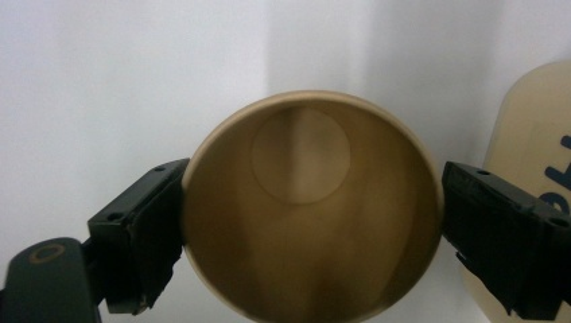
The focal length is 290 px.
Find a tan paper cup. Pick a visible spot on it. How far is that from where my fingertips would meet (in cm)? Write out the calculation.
Where the fingertips would meet: pixel (308, 178), depth ≈ 11.2 cm
Tan paper cup: pixel (311, 217), depth ≈ 13.7 cm
Ahead = object depth - fingertip depth = 13.7 - 11.2 = 2.5 cm
Right of the fingertips ≈ 0.4 cm
Down from the fingertips ≈ 2.0 cm
Total distance = √(ahead² + right² + down²) = √(2.5² + 0.4² + 2.0²) = 3.2 cm
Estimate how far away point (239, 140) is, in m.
0.10
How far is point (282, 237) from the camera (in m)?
0.12
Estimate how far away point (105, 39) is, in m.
0.15
